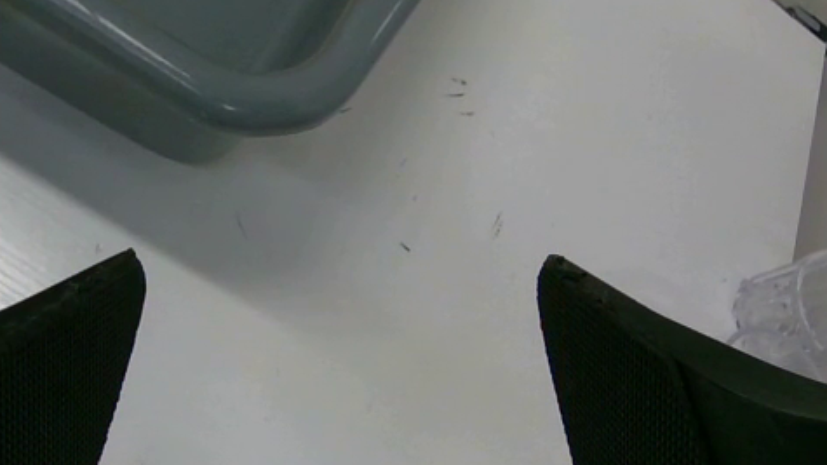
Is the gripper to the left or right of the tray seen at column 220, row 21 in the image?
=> Right.
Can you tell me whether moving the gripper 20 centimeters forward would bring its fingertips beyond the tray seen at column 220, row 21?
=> Nope.
